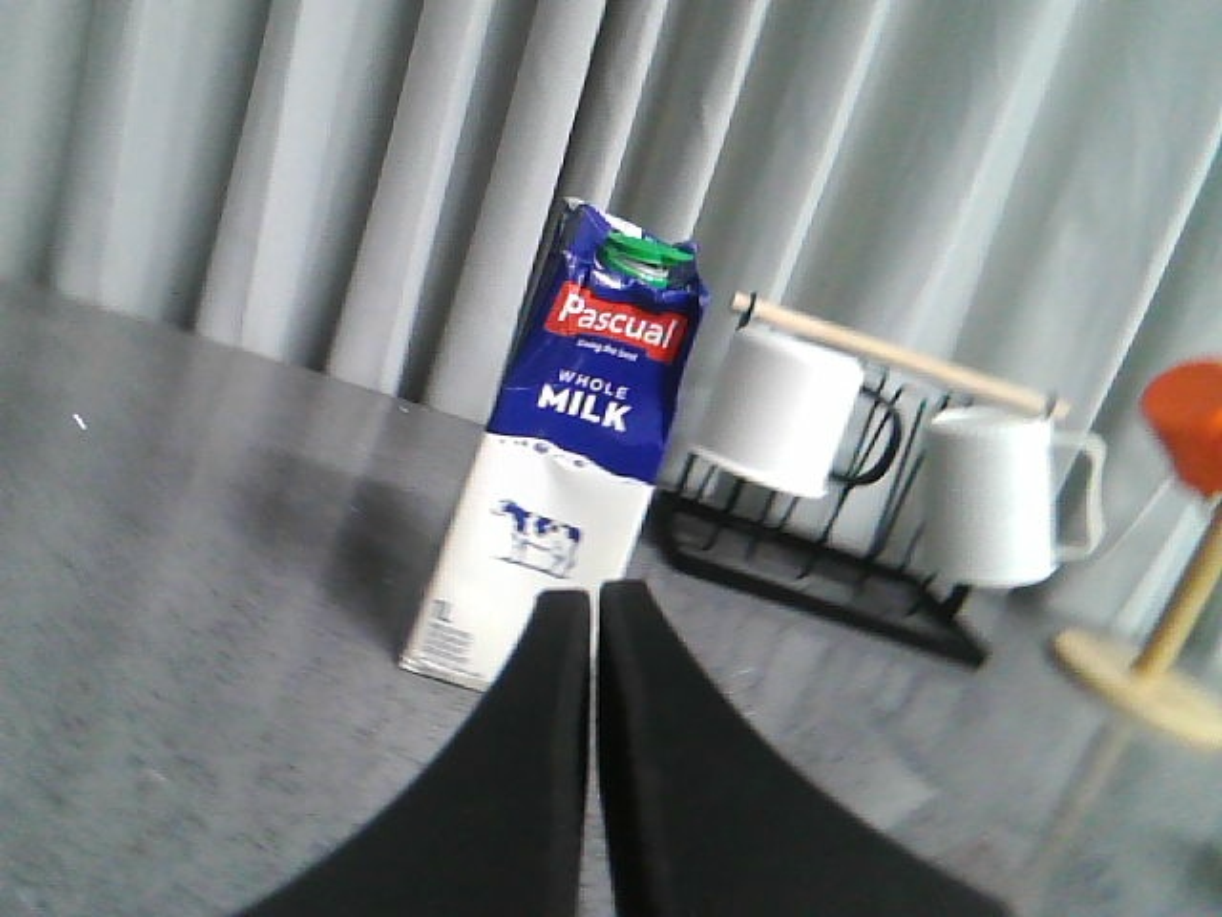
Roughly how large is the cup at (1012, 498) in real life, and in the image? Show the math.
True size ~ 10.8 cm
Endpoints: (1010, 586), (1015, 416)
Size in pixels = sqrt((1015 - 1010)**2 + (586 - 416)**2) = 170 px
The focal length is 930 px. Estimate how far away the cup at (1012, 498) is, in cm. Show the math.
Distance from the camera = focal length * true size / size in pixels = 930 * 10.8 / 170 = 59.1 cm
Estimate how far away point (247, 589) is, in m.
0.404
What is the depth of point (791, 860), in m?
0.064
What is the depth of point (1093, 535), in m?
0.599
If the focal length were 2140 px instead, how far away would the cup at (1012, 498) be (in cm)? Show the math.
Distance from the camera = focal length * true size / size in pixels = 2140 * 10.8 / 170 = 136.0 cm
